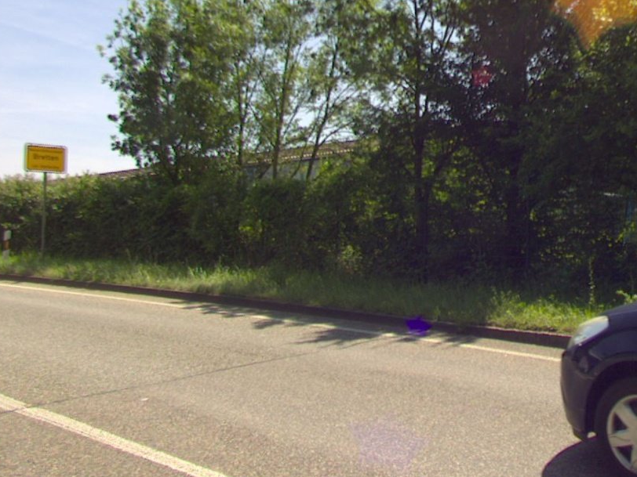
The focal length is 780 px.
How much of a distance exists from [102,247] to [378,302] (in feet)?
44.1

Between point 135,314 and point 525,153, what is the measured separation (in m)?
6.95

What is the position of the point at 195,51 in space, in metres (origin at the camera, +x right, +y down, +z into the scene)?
(-3.31, -5.02, 22.02)

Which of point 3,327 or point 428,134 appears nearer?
point 3,327

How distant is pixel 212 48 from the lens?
19.2 meters

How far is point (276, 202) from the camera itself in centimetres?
1809

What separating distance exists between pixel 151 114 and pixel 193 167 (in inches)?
99.0

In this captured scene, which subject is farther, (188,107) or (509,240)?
(188,107)

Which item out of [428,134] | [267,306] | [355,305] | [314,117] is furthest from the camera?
[314,117]

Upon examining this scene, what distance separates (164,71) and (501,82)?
12731mm

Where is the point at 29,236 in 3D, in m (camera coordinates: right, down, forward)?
(-8.62, -0.10, 25.52)

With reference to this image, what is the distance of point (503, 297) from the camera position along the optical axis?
11005 mm

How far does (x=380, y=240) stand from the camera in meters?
16.5

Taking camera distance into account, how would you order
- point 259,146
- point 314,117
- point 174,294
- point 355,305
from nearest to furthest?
point 355,305, point 174,294, point 314,117, point 259,146

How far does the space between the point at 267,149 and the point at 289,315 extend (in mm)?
8966

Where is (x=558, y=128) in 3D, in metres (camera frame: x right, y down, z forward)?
(4.40, -1.97, 13.85)

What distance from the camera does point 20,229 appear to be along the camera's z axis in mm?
25864

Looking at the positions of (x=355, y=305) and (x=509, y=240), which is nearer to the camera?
(x=355, y=305)

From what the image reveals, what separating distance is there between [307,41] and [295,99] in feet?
7.25

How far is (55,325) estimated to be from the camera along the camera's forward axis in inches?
452

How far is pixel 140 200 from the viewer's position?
875 inches

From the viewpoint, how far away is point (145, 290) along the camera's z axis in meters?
15.0

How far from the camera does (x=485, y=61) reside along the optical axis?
14830 mm
